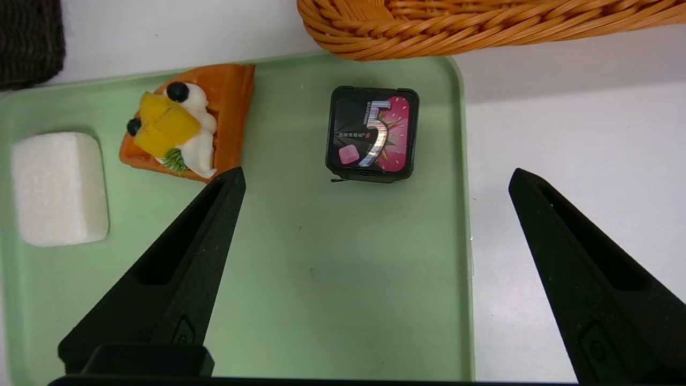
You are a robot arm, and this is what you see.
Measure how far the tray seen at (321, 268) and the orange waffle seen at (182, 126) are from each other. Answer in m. 0.13
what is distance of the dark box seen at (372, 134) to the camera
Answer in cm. 16
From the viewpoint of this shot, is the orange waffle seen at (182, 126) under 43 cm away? Yep
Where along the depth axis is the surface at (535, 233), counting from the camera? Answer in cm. 11
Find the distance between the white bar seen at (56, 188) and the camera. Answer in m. 0.26
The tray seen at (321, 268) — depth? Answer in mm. 257
